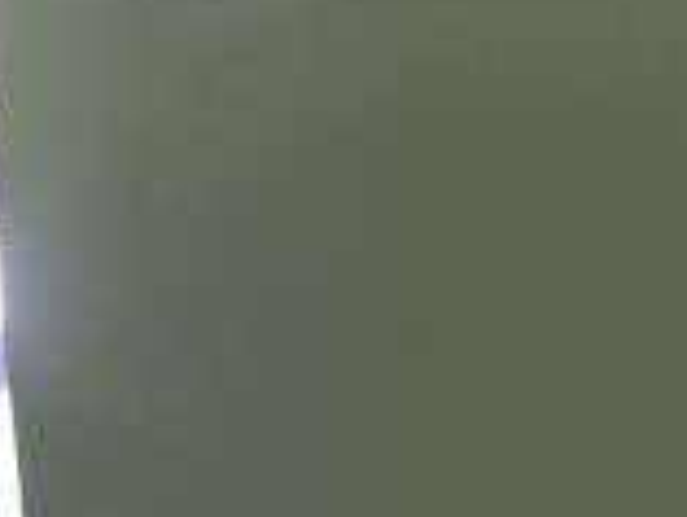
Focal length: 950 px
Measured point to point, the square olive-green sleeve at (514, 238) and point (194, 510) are 2.2 cm apart.
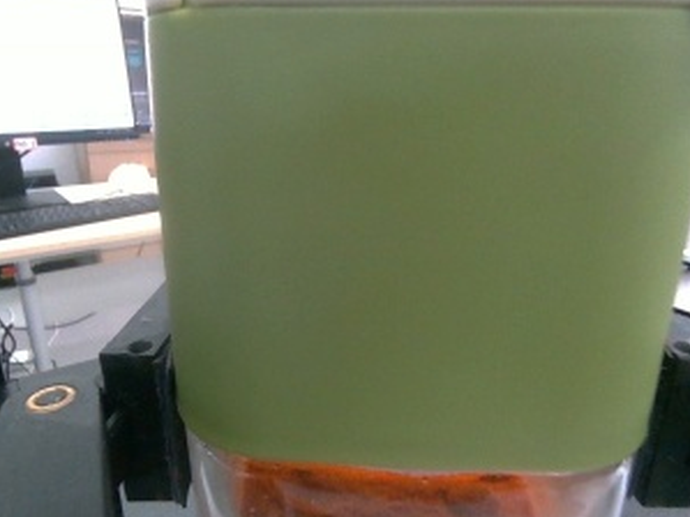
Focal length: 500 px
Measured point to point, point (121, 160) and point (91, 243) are 135.7 cm apart.
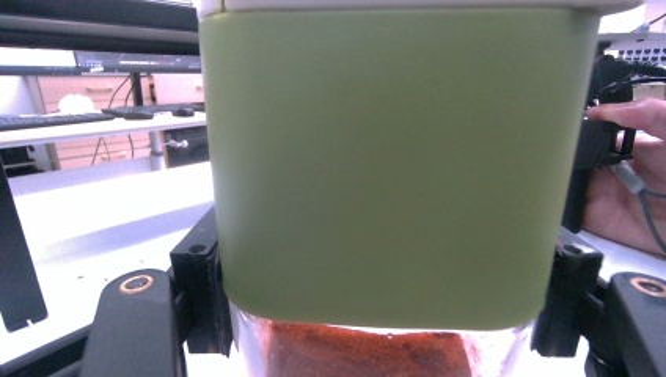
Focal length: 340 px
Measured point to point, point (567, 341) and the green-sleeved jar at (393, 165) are 6.2 cm apart.
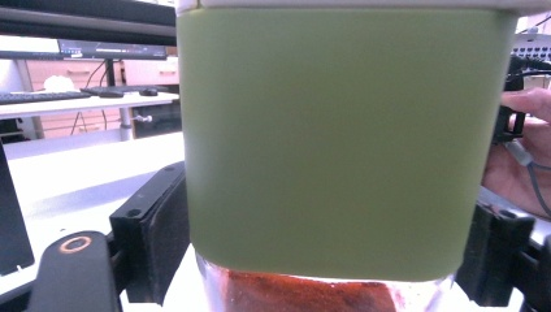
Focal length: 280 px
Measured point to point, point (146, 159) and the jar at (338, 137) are 35.2 cm apart.
